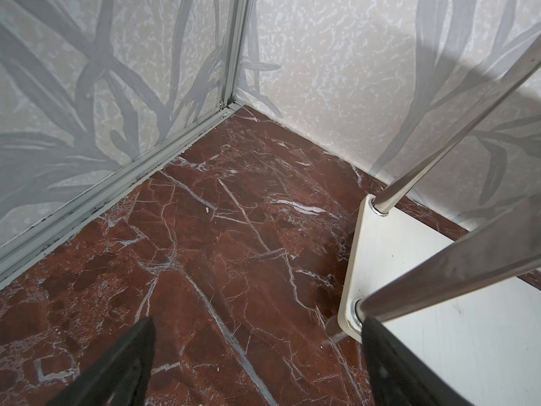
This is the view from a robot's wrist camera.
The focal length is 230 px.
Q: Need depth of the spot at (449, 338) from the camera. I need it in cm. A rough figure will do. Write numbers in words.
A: twenty-five centimetres
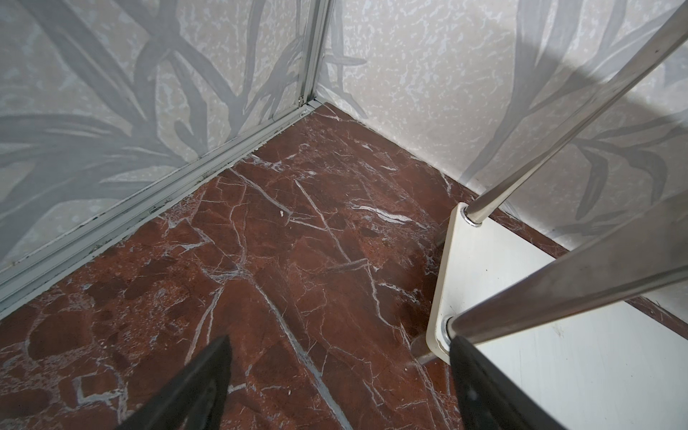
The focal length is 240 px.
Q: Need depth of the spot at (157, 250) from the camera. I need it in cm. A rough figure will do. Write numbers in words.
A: twenty-four centimetres
